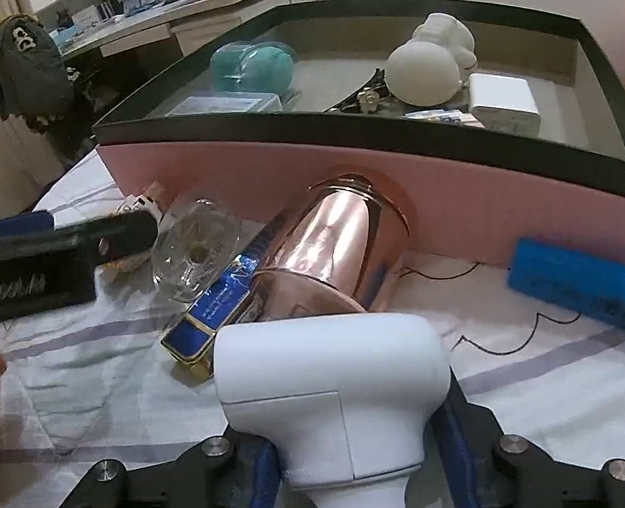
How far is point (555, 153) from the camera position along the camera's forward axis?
97 mm

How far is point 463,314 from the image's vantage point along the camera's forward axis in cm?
13.0

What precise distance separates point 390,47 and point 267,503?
34.4 centimetres

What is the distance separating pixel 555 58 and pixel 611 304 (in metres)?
0.239

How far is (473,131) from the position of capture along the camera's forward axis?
107 mm

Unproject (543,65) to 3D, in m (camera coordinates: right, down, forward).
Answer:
(0.183, -0.161, 0.243)

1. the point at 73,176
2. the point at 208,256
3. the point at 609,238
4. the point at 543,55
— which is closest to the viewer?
the point at 609,238

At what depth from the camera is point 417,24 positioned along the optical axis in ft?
0.912

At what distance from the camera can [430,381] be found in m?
0.079

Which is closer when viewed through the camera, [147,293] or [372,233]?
[372,233]

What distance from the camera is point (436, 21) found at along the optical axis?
0.203 m

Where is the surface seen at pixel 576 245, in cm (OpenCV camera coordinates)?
(9.3, -0.5, 11.2)

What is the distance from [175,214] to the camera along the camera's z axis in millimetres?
166

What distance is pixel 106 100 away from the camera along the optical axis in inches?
61.09

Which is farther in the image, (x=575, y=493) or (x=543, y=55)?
(x=543, y=55)

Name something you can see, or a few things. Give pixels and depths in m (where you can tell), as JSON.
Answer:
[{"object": "striped bedspread", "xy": [584, 412], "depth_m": 0.092}, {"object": "rose-gold cup", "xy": [331, 240], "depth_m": 0.118}, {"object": "white plug adapter", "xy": [331, 375], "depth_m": 0.079}, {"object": "blue highlighter", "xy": [620, 296], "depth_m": 0.100}, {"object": "clear glass bottle", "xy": [196, 253]}, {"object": "blue-and-gold packet", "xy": [220, 307], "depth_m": 0.140}]

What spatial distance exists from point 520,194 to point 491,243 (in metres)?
0.027

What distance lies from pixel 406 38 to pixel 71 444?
36.6 centimetres
